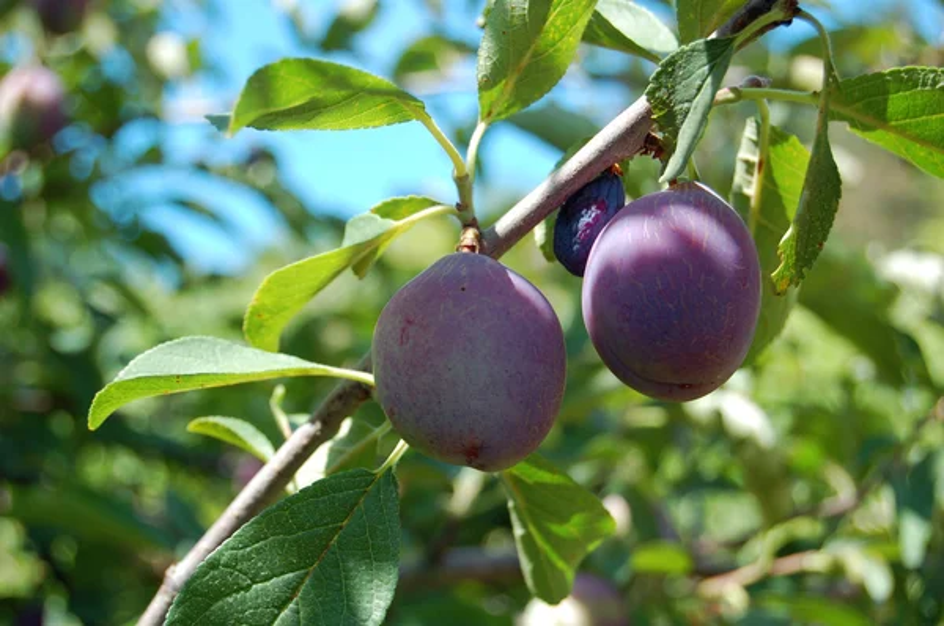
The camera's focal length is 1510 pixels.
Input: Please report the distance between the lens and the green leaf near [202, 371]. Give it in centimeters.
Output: Approx. 33.2 centimeters.
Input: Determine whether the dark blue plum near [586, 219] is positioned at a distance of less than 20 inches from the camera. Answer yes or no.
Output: Yes.
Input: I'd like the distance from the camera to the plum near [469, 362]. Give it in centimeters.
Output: Approx. 31.1 centimeters.
